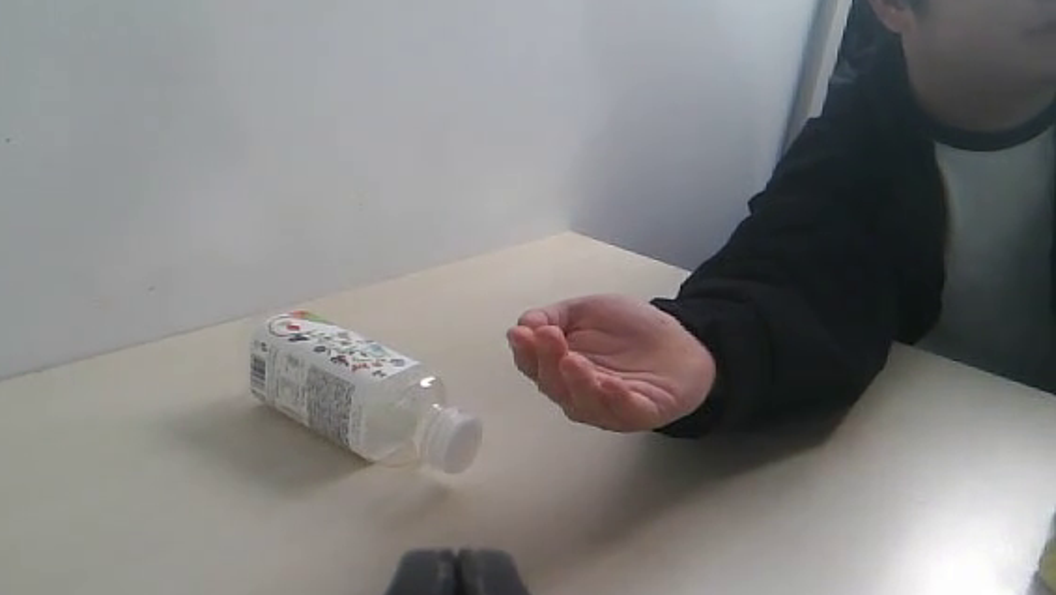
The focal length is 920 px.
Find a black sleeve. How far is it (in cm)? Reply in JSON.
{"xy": [797, 307], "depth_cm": 65.4}
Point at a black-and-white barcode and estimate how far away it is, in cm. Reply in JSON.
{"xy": [328, 395], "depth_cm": 57.8}
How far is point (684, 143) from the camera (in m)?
1.203
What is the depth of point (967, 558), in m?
0.551
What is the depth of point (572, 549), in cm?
52.7
